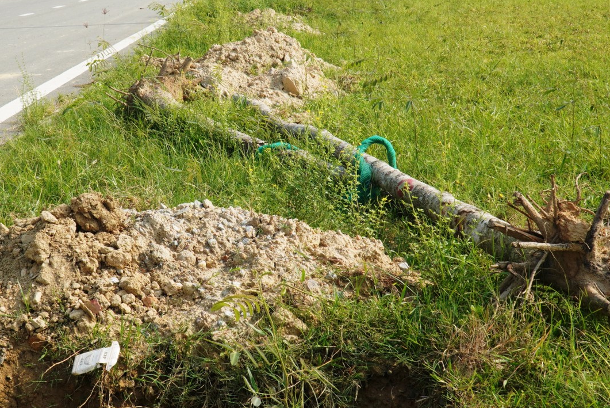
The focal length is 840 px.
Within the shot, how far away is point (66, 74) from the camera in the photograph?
10.5 metres

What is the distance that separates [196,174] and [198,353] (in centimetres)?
226

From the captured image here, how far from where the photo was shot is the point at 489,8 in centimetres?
1782

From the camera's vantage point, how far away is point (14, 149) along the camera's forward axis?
6128mm

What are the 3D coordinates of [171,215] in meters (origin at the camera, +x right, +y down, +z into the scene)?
(-0.69, 0.06, 4.25)

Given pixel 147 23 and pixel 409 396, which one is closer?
pixel 409 396

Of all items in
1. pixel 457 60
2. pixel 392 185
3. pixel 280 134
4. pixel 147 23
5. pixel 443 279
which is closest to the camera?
pixel 443 279

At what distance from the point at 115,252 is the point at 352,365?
1207mm

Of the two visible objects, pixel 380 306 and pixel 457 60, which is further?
pixel 457 60

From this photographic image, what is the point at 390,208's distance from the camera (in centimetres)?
511

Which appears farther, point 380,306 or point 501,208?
point 501,208

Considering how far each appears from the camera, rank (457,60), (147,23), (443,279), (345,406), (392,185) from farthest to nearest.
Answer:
(147,23)
(457,60)
(392,185)
(443,279)
(345,406)

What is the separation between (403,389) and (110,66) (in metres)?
7.83

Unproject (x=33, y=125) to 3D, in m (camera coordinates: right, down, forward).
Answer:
(-2.33, -0.67, 6.99)

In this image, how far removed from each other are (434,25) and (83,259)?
1163cm

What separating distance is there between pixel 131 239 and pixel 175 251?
0.22m

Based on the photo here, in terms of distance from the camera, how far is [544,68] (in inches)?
392

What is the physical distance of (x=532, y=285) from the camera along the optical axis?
370 centimetres

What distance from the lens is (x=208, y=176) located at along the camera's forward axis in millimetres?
5428

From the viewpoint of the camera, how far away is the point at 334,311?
3.61 metres

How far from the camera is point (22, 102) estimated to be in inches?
323

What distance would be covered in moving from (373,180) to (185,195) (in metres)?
1.16

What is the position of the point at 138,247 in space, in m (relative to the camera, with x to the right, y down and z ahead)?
(-0.80, 0.21, 3.96)
